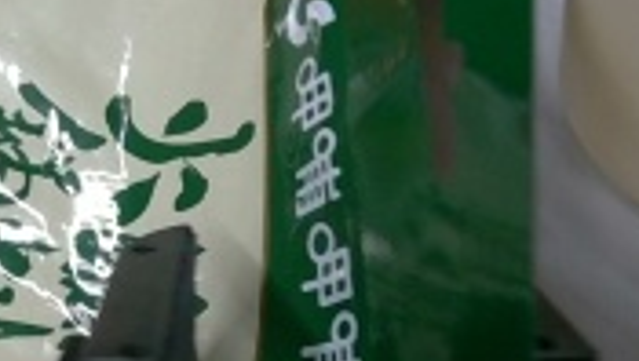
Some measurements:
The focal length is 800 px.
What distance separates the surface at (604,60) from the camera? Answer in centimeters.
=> 8.6
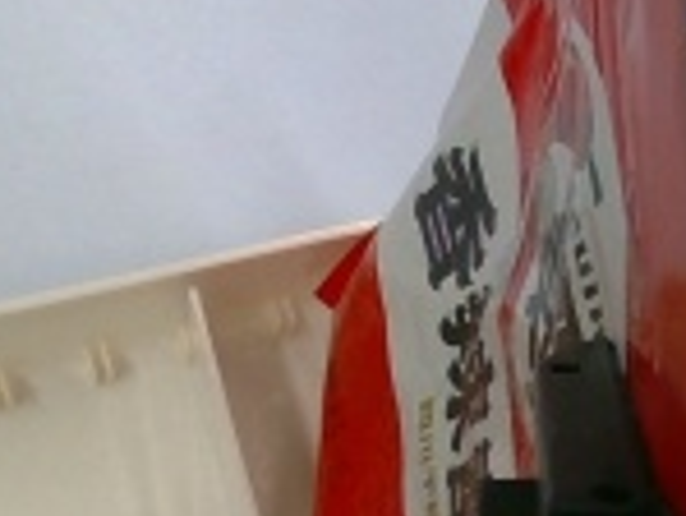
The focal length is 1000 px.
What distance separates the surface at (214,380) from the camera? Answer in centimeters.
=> 28.6
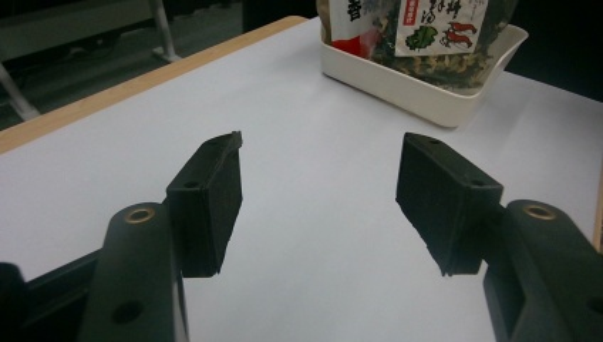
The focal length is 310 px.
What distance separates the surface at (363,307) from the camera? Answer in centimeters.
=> 22.4
